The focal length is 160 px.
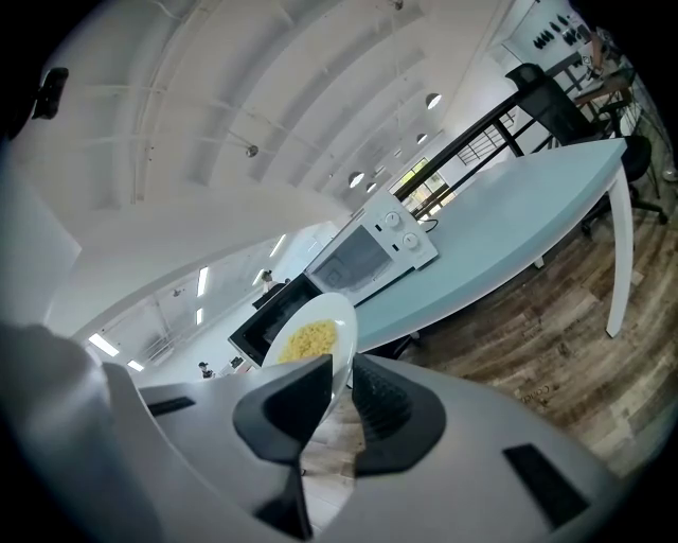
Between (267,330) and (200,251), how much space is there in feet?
7.189

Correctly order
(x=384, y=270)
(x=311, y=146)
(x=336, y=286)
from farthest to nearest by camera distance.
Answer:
(x=311, y=146), (x=336, y=286), (x=384, y=270)

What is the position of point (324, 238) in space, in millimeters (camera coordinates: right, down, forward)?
(-591, -1250, 5557)

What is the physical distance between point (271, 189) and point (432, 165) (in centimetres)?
388.4

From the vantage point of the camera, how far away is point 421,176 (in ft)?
3.048

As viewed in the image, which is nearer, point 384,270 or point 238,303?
point 384,270

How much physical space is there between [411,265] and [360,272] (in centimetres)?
19.1

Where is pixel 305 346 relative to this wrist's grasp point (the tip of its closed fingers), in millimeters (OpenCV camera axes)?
(-29, 21, 44)

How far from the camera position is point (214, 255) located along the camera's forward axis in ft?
6.290

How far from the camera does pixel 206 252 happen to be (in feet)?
5.920

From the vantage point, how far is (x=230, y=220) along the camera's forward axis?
92.84 inches

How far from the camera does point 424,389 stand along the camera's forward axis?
5.6 cm

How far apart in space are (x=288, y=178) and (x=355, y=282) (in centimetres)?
441.1

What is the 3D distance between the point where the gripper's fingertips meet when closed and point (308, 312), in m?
0.074

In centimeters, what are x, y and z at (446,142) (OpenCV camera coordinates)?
(365.4, -454.9, 401.6)

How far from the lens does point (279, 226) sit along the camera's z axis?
3.228 meters

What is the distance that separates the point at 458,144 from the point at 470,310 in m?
1.177

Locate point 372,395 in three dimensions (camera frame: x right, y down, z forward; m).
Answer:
(0.018, 0.070, 0.079)

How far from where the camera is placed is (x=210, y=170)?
2022mm

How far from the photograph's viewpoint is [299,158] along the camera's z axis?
3493 millimetres

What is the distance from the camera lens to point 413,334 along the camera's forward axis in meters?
1.224

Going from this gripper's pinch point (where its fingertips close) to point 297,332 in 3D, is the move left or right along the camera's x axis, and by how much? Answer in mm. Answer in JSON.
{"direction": "left", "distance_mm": 42}

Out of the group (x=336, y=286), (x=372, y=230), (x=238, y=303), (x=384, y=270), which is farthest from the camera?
(x=238, y=303)

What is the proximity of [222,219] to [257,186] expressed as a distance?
156.2 cm

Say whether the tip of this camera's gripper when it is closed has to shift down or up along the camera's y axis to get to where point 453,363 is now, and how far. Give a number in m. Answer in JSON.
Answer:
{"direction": "down", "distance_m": 0.512}

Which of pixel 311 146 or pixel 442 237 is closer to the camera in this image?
pixel 442 237

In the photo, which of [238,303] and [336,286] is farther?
[238,303]
